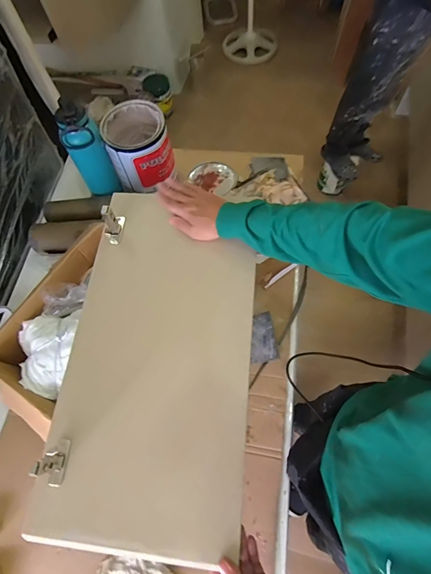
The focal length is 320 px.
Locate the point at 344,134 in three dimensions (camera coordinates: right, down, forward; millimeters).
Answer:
(635, -750, 1561)

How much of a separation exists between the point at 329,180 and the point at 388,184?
0.310 meters

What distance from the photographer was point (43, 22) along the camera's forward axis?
144.4 centimetres

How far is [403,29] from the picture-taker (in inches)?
39.17

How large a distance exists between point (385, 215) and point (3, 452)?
0.879 metres

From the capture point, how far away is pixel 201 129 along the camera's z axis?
2.269m

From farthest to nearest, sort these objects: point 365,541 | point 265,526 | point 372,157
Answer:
point 372,157, point 265,526, point 365,541

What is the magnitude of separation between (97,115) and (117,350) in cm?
191.8

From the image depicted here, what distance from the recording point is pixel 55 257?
2.808 feet

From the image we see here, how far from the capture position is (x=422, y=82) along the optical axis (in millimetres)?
1217

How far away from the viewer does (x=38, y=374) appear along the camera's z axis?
561 millimetres

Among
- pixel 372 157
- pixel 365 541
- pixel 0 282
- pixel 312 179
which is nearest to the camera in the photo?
pixel 365 541

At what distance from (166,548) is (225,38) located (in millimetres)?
2752

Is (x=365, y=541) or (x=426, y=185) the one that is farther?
(x=426, y=185)

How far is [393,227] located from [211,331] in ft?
0.974

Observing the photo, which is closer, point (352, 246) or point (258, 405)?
point (352, 246)

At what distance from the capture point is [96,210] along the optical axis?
863mm

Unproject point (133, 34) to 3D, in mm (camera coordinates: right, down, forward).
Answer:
(-498, -1540, 1930)

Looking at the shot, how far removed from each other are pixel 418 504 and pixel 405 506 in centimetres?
2.6

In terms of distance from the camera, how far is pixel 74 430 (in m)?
0.492

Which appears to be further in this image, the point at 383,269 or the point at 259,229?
the point at 259,229

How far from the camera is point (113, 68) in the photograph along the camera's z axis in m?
2.127

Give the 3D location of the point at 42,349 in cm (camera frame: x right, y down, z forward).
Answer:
(-31.2, 11.2, 57.1)
